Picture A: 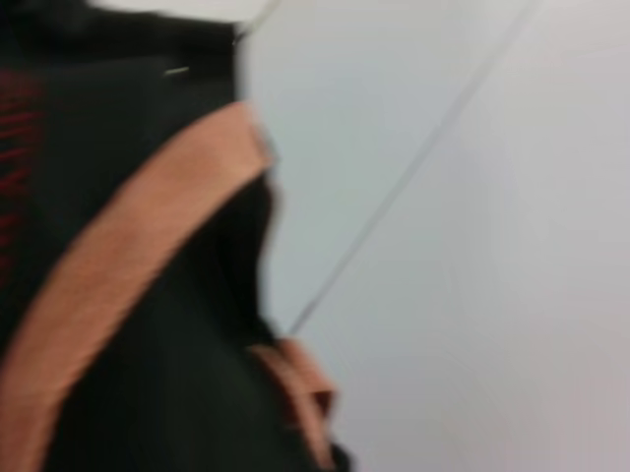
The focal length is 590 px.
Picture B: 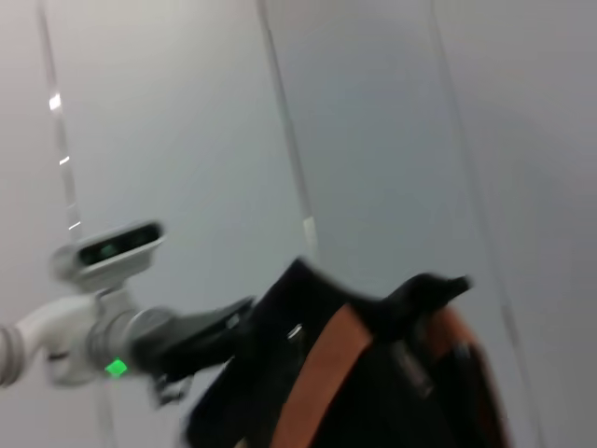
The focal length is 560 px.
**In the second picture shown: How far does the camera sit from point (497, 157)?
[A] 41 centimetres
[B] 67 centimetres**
[B] 67 centimetres

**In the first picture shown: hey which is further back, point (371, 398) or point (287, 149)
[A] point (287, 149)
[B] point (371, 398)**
[A] point (287, 149)

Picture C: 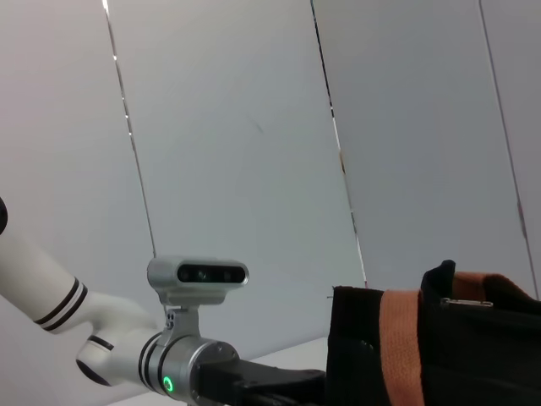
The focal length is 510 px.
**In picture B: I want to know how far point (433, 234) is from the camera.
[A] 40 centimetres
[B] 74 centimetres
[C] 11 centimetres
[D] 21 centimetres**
[B] 74 centimetres

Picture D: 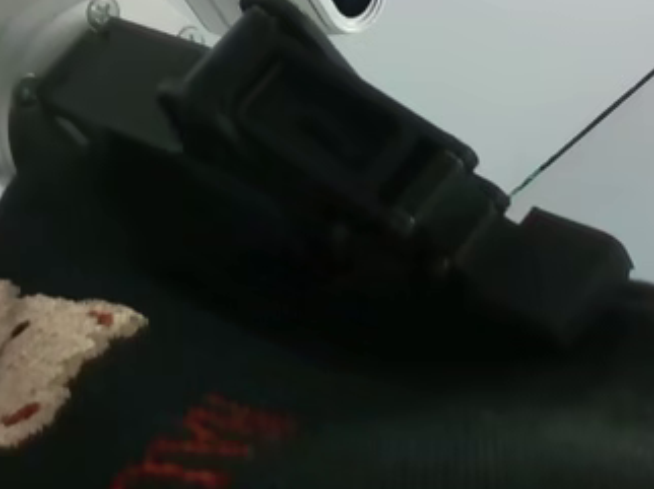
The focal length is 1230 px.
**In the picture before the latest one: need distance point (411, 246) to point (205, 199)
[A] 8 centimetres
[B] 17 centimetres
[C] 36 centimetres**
[C] 36 centimetres

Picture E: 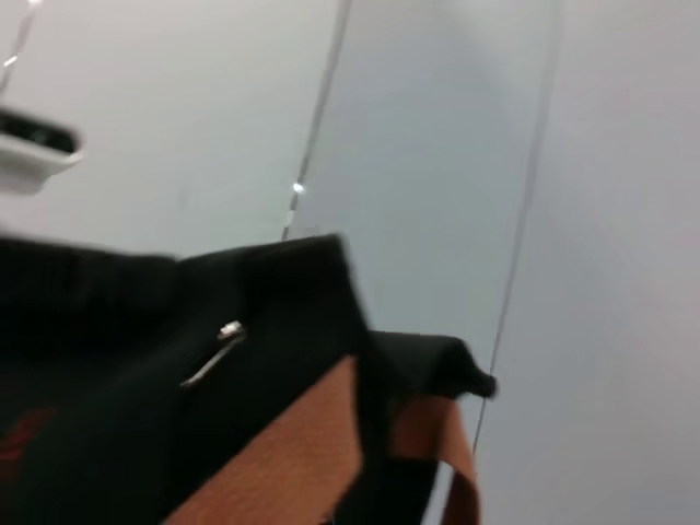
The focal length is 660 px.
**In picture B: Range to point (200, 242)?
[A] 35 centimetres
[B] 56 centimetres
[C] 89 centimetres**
[C] 89 centimetres

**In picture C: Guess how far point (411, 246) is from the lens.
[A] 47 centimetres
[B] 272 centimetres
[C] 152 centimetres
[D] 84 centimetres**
[D] 84 centimetres

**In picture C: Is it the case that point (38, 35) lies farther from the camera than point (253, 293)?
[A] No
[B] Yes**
[A] No

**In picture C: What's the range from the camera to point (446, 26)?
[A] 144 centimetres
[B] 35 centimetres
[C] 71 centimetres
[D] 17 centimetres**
[C] 71 centimetres

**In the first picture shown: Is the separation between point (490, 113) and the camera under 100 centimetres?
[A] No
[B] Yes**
[B] Yes

